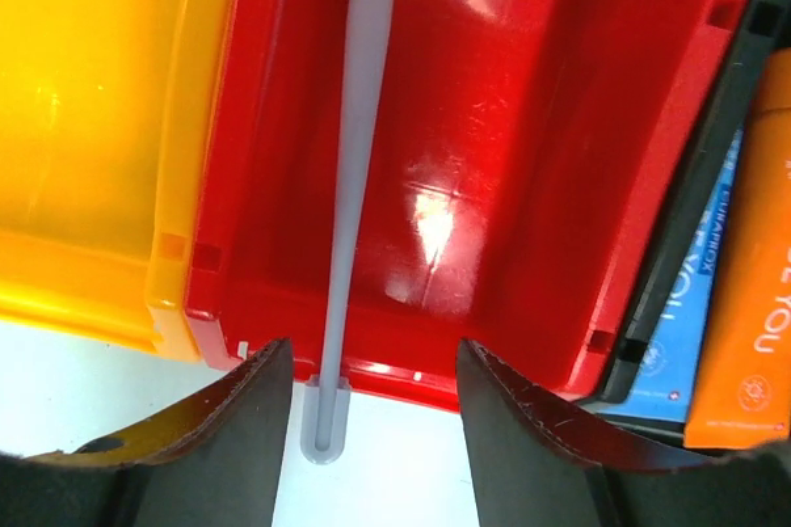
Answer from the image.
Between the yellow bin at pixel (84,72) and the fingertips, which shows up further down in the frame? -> the fingertips
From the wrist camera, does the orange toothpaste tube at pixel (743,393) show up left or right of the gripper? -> right
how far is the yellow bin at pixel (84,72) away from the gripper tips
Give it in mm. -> 152 mm
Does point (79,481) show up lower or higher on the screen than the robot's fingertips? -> lower
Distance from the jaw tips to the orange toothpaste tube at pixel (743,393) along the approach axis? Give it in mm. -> 9 mm
